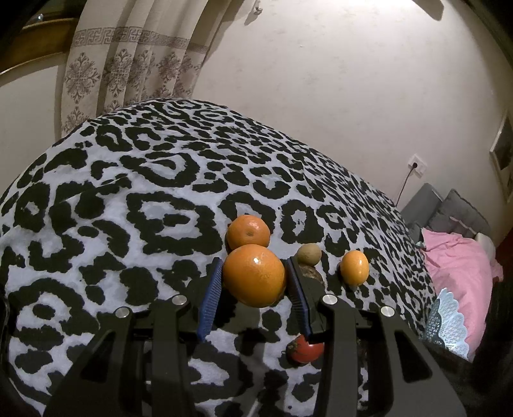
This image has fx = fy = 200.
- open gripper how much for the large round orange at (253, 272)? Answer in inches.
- About 1.6 inches.
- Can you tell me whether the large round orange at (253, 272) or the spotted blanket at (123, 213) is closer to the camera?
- The large round orange.
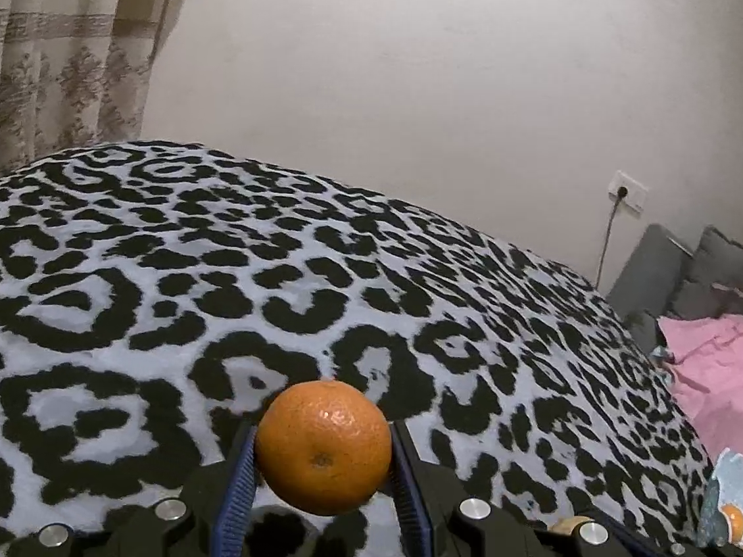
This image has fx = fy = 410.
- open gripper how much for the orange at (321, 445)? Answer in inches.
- About 1.5 inches.
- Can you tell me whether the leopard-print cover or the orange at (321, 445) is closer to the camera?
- The orange.
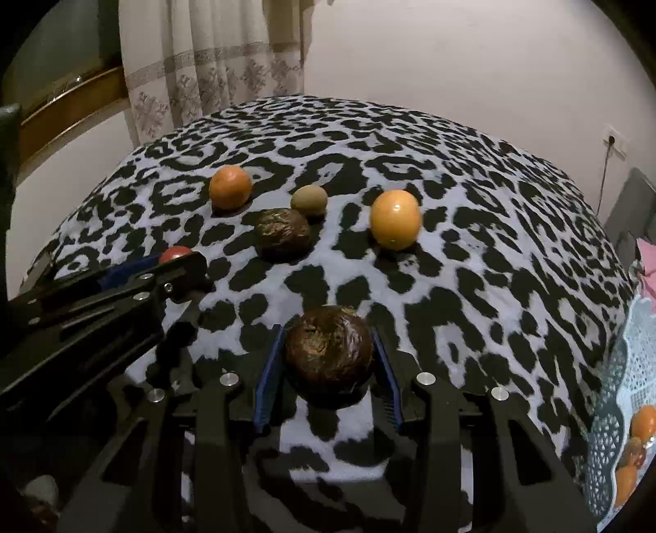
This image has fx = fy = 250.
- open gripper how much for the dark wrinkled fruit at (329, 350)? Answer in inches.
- About 1.5 inches.
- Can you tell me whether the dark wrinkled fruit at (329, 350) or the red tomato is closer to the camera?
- The dark wrinkled fruit.
